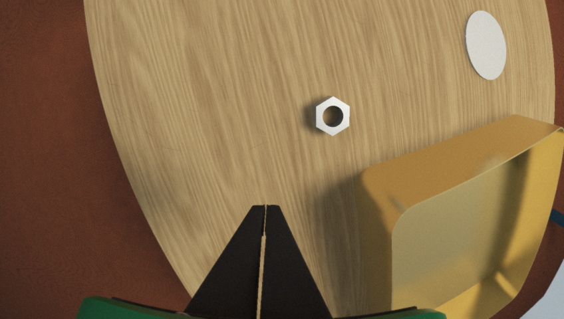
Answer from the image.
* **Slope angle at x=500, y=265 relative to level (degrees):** 90°
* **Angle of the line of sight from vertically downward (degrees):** 19°
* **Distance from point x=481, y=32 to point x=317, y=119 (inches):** 10.2 inches
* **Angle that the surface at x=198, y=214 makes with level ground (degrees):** 0°
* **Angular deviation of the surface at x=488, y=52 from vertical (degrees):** 90°
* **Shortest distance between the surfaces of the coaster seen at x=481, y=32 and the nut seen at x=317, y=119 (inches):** 7.3 inches
